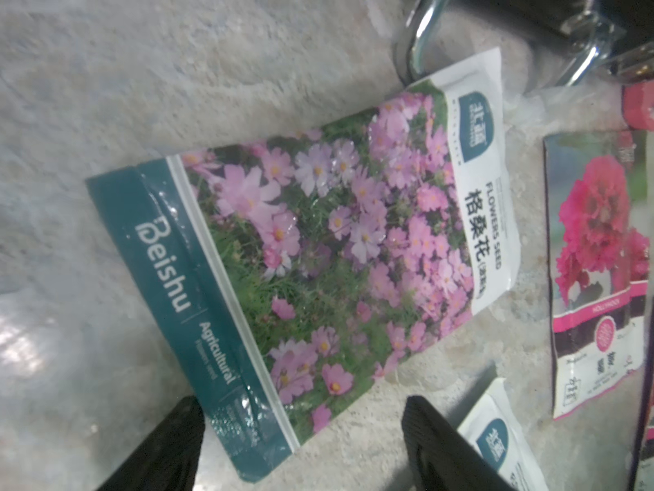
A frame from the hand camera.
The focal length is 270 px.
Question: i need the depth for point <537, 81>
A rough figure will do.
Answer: From where the picture was taken, point <537, 81> is about 6 in away.

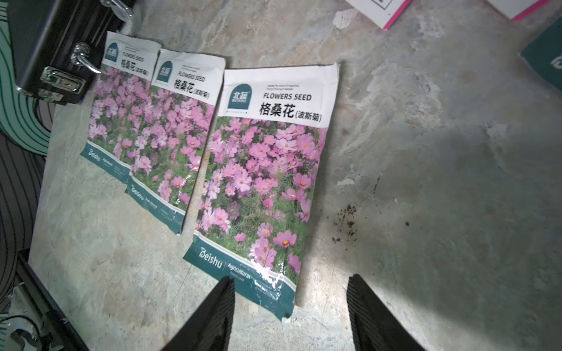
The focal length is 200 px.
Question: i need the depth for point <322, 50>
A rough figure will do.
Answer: From where the picture was taken, point <322, 50> is about 6 in away.

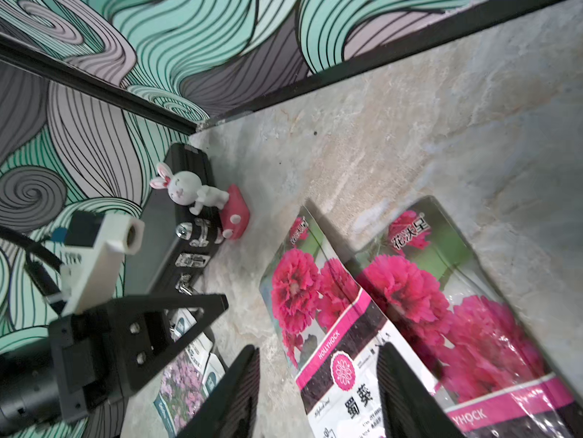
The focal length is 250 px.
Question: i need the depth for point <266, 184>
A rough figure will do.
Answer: From where the picture was taken, point <266, 184> is about 12 in away.

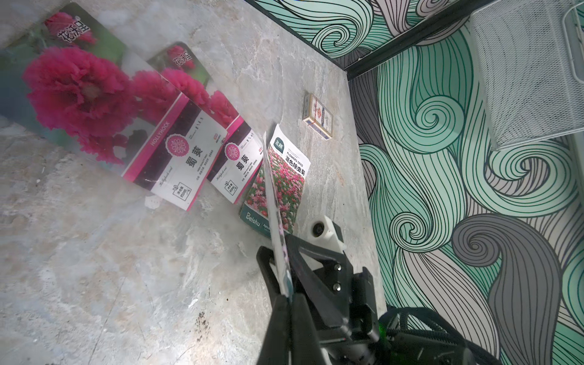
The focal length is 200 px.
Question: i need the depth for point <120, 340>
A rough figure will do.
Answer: From where the picture was taken, point <120, 340> is about 7 in away.

